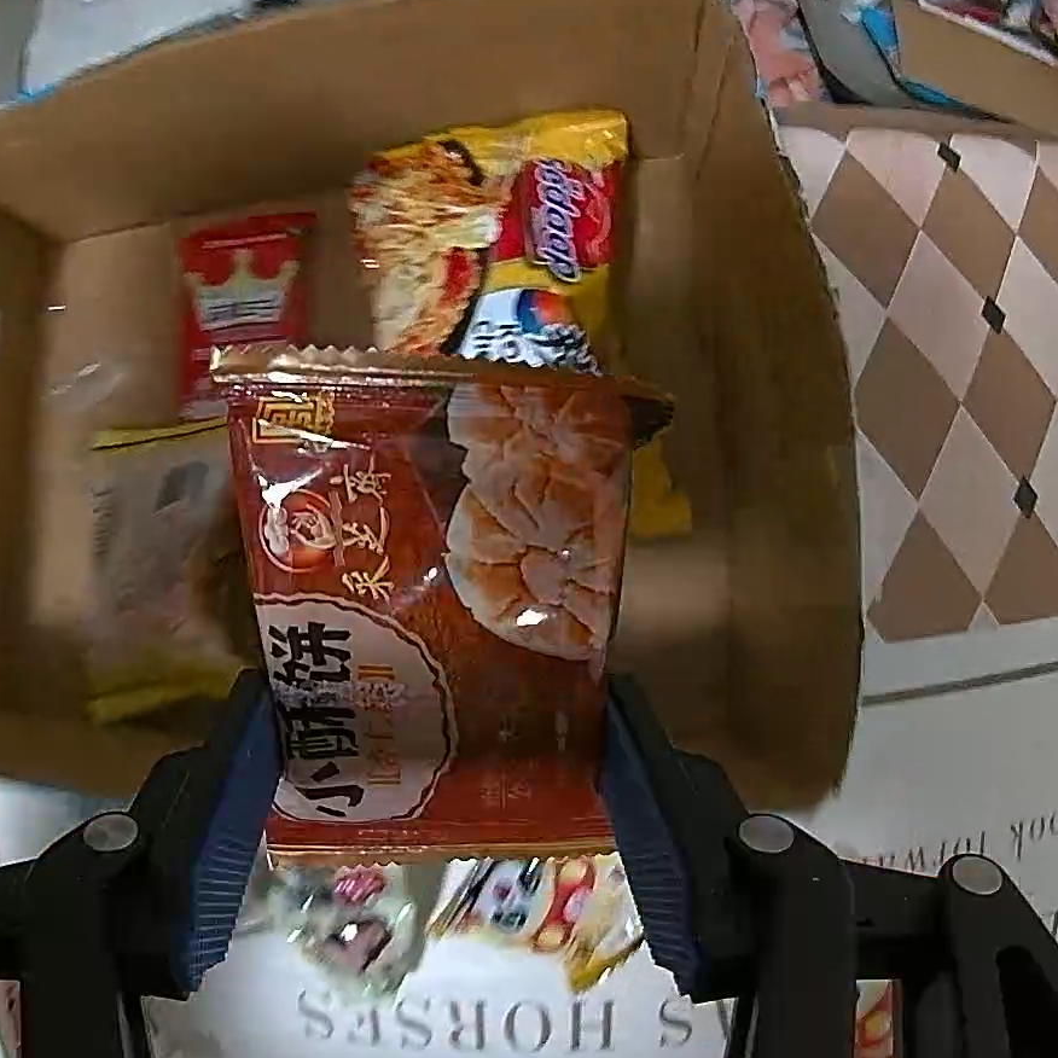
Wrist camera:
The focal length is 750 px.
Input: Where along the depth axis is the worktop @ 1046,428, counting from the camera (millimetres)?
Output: About 275 millimetres.
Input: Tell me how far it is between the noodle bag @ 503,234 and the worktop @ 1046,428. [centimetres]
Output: About 28.1 centimetres.
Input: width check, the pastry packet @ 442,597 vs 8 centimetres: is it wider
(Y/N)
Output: N.
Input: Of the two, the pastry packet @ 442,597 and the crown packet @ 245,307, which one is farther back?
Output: The crown packet.
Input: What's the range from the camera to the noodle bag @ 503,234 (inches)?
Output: About 11.1 inches.
